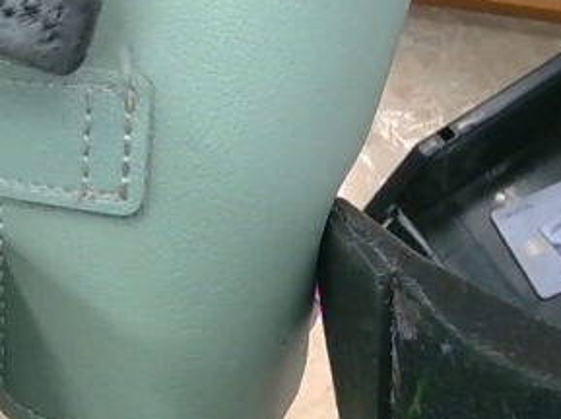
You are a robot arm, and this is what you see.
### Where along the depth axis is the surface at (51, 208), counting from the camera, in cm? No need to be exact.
11

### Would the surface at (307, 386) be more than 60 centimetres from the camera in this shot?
no

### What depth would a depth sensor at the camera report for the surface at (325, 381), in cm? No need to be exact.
45

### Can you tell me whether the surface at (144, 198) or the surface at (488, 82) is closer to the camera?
surface at (144, 198)

